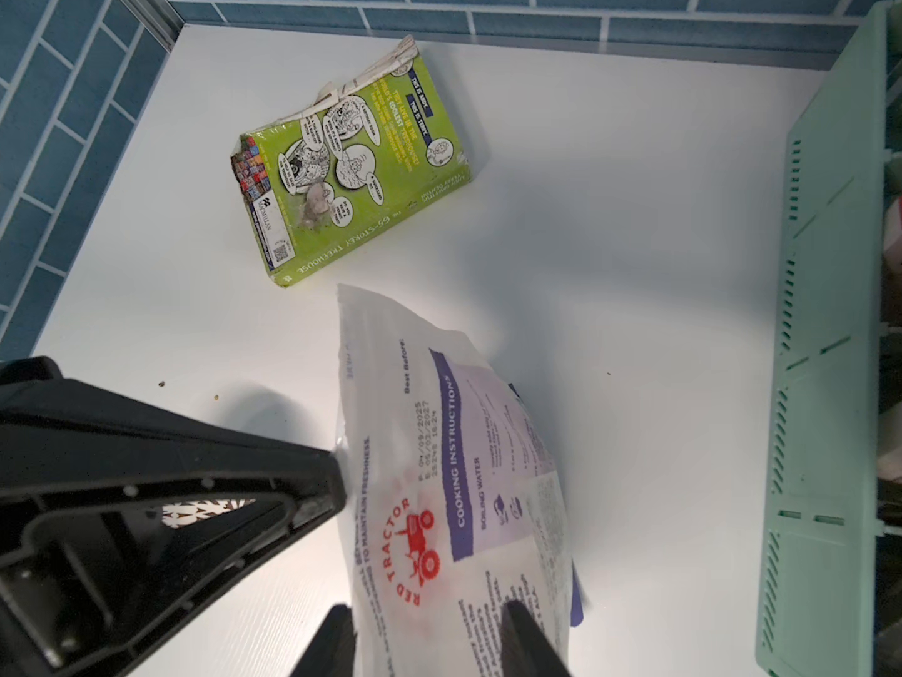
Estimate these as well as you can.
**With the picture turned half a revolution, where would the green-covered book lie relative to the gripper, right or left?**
right

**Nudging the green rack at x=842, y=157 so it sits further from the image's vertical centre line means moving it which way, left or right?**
right

